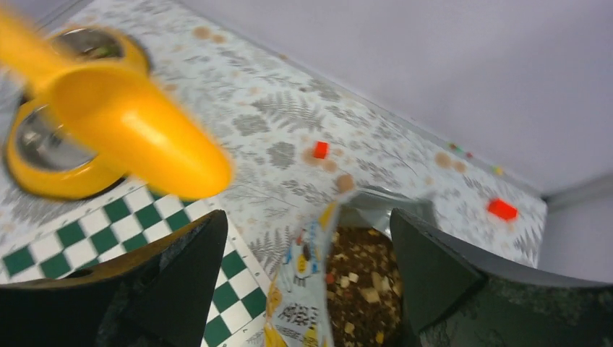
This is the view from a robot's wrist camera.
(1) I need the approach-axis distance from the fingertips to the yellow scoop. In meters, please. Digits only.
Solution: 0.067
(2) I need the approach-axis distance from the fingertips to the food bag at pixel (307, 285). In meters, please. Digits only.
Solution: 0.052
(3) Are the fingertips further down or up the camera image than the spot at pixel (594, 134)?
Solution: down
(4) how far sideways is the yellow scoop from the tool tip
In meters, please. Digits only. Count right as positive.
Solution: -0.116
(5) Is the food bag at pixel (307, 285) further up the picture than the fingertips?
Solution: no
